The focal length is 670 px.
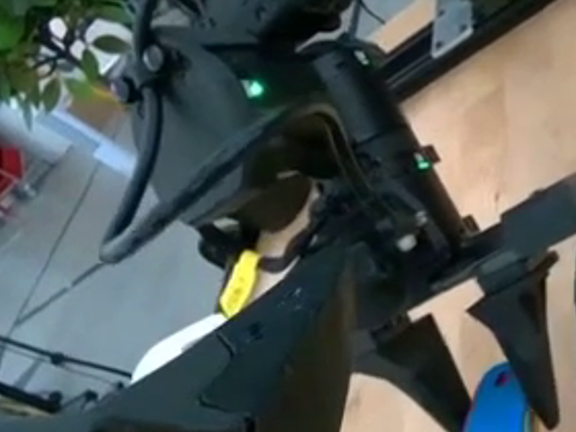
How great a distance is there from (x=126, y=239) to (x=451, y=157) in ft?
1.161

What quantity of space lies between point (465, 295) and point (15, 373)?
380.8 cm

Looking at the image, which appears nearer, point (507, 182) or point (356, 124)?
point (356, 124)

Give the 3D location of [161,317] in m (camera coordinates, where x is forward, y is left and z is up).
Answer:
(3.380, 0.577, -0.475)

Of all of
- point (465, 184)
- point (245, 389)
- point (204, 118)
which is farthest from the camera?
point (465, 184)

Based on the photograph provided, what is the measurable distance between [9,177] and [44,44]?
17.553ft

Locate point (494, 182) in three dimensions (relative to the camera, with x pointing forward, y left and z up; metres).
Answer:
(0.493, -0.159, 0.026)

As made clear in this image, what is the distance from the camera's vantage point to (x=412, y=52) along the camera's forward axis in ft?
2.218

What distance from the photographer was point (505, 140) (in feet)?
1.676

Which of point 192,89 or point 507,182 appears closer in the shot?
point 192,89

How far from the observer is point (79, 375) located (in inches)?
147.17

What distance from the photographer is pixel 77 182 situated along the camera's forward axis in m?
5.610

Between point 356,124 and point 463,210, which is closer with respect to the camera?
point 356,124

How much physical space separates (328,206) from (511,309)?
94 millimetres

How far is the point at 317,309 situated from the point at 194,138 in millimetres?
190

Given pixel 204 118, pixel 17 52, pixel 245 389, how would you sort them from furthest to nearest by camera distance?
pixel 17 52, pixel 204 118, pixel 245 389

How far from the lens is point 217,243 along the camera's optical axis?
2.594 ft

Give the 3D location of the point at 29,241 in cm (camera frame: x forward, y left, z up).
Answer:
(549.6, 190.0, -17.6)

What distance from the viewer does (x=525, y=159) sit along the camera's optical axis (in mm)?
478

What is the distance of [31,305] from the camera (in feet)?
16.754

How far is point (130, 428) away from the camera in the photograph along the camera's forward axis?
4.1 cm

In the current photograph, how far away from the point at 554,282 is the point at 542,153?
0.114 metres

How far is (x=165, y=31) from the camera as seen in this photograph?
0.272m
